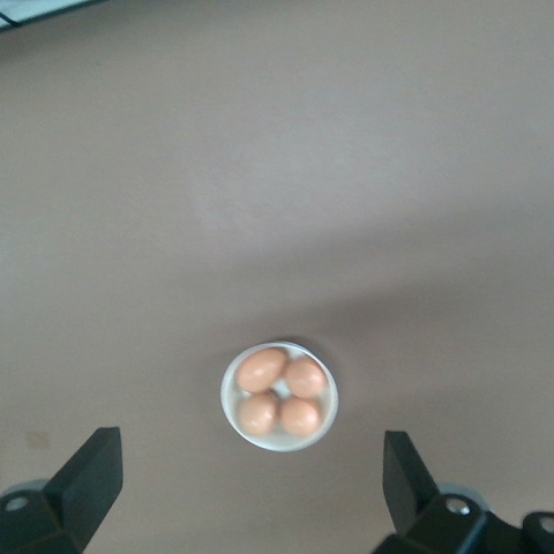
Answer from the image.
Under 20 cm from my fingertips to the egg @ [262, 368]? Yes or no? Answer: No
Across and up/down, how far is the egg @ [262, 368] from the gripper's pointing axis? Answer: Left: 1.2 cm, then down: 6.9 cm
